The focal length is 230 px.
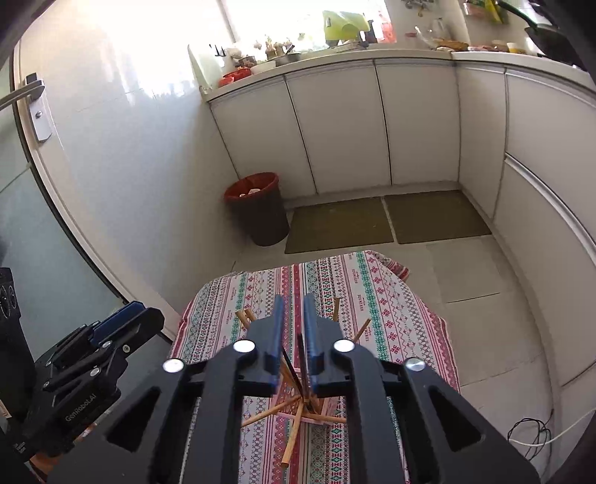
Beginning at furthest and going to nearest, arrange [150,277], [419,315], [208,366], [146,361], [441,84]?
[441,84], [150,277], [146,361], [419,315], [208,366]

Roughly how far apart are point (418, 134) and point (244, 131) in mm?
848

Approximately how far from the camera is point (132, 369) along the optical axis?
15.02 inches

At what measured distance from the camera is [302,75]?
2.623ft

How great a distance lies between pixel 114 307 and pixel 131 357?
0.128 m

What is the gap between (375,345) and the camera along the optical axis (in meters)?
0.383

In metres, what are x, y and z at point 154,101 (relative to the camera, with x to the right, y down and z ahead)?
(-0.502, -0.520, 0.592)

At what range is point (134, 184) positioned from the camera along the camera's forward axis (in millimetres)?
549

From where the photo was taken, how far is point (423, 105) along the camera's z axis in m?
0.778

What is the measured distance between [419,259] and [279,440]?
79.2 cm

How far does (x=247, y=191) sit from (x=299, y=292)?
763 millimetres

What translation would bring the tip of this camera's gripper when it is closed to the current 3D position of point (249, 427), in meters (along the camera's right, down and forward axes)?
(-0.081, 0.292, 0.186)

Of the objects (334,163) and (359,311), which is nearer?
(359,311)

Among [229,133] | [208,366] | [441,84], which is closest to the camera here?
[208,366]

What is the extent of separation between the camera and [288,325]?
18.61 inches

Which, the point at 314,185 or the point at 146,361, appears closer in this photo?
the point at 146,361

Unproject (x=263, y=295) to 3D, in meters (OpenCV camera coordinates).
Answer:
(-0.075, 0.119, 0.551)

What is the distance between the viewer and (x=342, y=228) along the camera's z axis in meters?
1.092

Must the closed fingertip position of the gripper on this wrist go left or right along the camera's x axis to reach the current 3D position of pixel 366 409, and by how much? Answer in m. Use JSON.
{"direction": "right", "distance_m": 0.019}

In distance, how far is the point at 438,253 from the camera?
80.5 cm

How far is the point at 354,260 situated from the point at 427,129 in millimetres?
822

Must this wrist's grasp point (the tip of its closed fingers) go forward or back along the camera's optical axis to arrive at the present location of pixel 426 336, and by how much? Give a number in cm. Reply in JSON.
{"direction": "forward", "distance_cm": 22.9}

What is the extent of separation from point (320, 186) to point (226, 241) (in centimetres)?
55.6

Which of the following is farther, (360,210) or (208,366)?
(360,210)

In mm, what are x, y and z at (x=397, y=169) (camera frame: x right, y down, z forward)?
(525, -390, 1037)

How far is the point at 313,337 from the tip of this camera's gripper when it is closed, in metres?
0.043

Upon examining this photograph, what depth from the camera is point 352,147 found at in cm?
100.7
